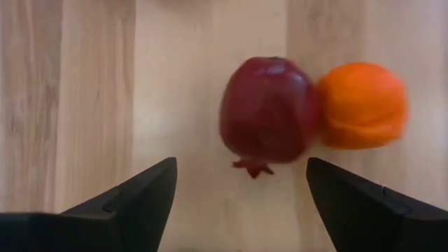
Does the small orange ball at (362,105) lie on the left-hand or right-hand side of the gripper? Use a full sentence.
Horizontally, the small orange ball at (362,105) is offset from the gripper to the right.
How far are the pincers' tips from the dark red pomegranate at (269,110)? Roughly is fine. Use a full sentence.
Measured at the fingertips, my distance to the dark red pomegranate at (269,110) is 3 centimeters.
